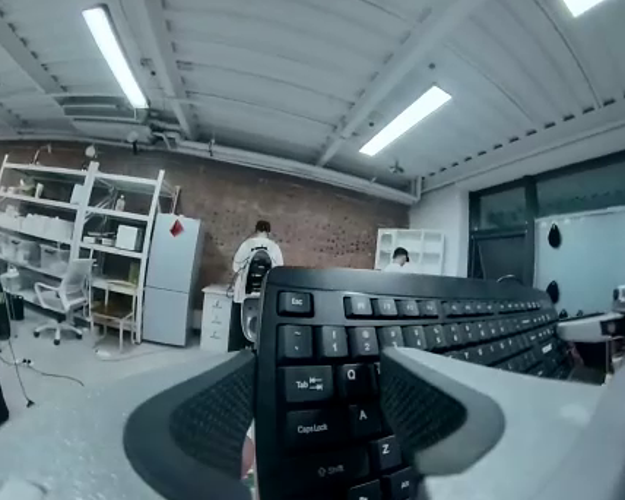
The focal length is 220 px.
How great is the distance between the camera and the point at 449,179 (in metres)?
2.99

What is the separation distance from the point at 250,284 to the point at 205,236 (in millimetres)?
1329

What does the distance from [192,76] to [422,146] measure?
2911 mm

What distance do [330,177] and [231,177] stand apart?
149.0 centimetres

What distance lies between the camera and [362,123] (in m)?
2.36

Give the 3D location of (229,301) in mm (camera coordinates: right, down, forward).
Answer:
(-981, 619, 2525)

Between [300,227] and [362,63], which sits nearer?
[362,63]

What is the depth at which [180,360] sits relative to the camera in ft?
6.74

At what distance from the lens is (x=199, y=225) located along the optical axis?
2.42m

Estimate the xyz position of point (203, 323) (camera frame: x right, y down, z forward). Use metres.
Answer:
(-1.301, 0.886, 2.447)

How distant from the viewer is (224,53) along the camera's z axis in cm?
150.2

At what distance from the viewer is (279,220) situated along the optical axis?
10.842 feet

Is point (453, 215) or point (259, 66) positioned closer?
point (259, 66)

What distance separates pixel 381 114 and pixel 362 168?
143.3cm

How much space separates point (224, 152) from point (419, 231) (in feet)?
9.99

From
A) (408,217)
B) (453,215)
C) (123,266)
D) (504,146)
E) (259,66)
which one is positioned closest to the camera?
(259,66)

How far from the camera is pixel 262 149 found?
3.33 metres

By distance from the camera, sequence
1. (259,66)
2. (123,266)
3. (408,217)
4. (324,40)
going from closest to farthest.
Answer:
(324,40) → (259,66) → (123,266) → (408,217)

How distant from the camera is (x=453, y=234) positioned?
9.631 feet

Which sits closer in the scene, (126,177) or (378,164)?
(126,177)

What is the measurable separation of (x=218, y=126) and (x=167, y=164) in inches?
37.73

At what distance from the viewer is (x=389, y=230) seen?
3.40 m

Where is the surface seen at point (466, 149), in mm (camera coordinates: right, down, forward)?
(2055, -1334, 2407)
